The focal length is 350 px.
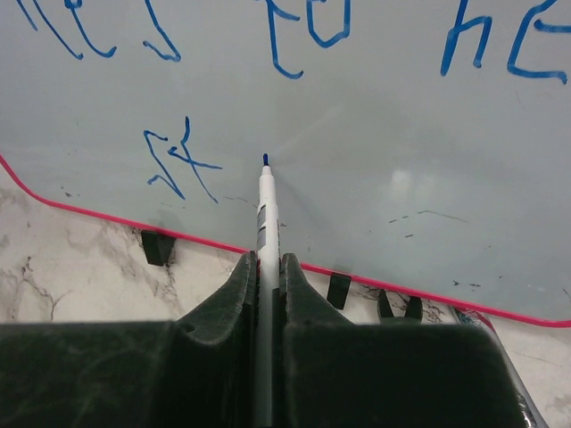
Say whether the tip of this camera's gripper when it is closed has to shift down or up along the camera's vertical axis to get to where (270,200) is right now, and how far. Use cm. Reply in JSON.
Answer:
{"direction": "up", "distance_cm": 2.7}

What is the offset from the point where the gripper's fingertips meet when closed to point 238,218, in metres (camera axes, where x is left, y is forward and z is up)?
(0.027, 0.080, 0.018)

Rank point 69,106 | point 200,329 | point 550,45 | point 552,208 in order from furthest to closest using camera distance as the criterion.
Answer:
point 69,106 → point 552,208 → point 550,45 → point 200,329

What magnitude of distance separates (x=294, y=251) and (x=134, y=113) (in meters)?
0.13

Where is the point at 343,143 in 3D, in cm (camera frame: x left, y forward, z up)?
(-2.6, 16.4, 3.4)

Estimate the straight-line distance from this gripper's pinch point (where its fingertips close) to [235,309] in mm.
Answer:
61

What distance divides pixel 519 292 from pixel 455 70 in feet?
0.45

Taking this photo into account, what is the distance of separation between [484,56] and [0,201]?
15.85 inches

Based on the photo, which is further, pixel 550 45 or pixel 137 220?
pixel 137 220

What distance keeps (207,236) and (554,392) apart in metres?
0.25

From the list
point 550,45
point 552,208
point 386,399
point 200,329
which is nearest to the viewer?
point 386,399

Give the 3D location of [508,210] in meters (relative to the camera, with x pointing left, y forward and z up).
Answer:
(-0.102, 0.161, 0.003)

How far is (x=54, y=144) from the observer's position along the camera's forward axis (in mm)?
236

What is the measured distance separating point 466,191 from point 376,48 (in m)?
0.08

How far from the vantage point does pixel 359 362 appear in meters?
0.03

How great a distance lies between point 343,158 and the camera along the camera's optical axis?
0.17m

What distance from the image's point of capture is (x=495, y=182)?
6.03 inches

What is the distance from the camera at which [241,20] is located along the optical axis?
0.457 ft

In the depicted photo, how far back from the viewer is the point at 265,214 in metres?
0.16

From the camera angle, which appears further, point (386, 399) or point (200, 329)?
point (200, 329)

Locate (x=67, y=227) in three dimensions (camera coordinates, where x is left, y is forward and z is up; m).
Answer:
(0.196, 0.307, -0.010)

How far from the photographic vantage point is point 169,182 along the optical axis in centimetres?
22.6

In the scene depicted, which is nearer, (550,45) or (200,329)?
(200,329)

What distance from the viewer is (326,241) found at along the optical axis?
8.53 inches

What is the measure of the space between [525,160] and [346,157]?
0.245ft

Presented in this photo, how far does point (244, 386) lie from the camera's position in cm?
8.2

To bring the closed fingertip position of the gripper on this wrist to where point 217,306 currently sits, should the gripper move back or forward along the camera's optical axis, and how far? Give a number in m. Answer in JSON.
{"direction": "back", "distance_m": 0.058}
